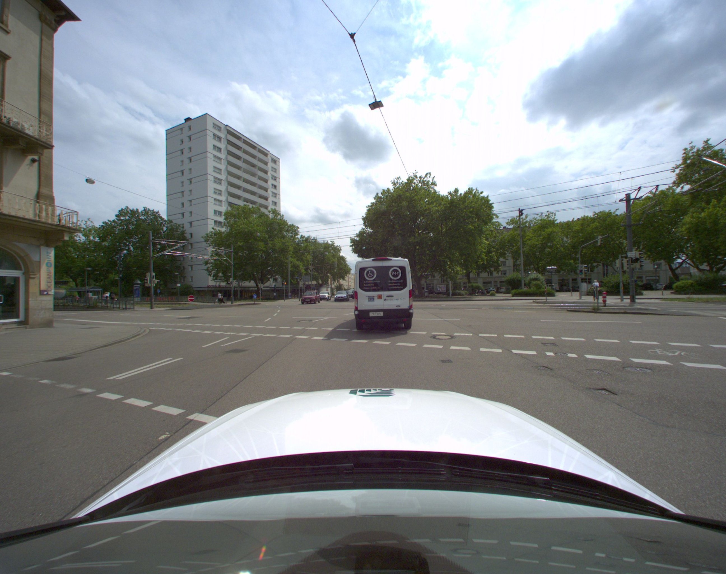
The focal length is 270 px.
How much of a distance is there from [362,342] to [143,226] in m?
72.8

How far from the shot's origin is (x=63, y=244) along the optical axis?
1307 centimetres

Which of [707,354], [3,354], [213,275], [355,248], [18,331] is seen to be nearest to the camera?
[707,354]

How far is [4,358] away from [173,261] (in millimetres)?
72532

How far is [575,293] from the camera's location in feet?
126

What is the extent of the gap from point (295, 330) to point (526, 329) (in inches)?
314

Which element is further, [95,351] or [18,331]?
[18,331]

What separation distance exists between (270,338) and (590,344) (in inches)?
347

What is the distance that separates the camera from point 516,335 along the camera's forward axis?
783 cm

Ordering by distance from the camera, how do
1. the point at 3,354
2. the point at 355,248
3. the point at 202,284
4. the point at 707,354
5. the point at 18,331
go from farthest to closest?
the point at 202,284 → the point at 355,248 → the point at 18,331 → the point at 3,354 → the point at 707,354

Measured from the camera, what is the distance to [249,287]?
77811mm

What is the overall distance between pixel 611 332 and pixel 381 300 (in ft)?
21.9

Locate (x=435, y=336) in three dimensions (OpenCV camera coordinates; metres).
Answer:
(2.02, 1.50, 8.16)

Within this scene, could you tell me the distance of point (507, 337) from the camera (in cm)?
763

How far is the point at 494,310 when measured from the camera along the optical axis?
15.0 meters

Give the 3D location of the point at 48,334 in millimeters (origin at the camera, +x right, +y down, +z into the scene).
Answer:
(-12852, 1953, 10913)

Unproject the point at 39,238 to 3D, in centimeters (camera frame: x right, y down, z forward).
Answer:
(-1511, -213, 1248)

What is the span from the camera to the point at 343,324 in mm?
11491

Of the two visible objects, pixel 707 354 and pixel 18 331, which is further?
pixel 18 331

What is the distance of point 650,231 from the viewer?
4728 cm

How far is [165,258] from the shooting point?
63.5 m

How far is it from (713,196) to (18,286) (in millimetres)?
70477

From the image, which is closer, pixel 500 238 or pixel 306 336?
pixel 306 336
